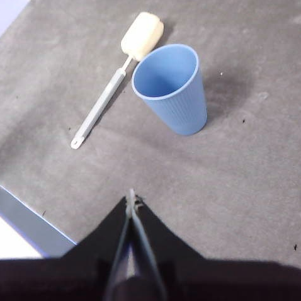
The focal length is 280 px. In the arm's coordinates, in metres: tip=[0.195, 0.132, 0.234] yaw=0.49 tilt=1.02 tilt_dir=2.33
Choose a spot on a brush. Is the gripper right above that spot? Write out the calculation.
Brush: at (114, 81)
Where the gripper would land: (211, 283)
Offset right in the picture: about -0.116 m
Offset up in the picture: about 0.329 m
Picture right, in the arm's axes = (cos(yaw), sin(yaw)) = (cos(0.49), sin(0.49)) = (0.882, 0.471)
Picture up, in the arm's axes = (-sin(yaw), cos(yaw)) = (-0.471, 0.882)
Move = offset right * picture right + offset up * picture up = -0.116 * (0.882, 0.471) + 0.329 * (-0.471, 0.882) = (-0.257, 0.236) m
Goal = tip + move = (0.195, 0.132) + (-0.257, 0.236) = (-0.062, 0.368) m
Distance to move = sqrt((-0.257)^2 + 0.236^2) = 0.349 m
Lined up (within 0.02 m)? 0.349 >= 0.02, so no
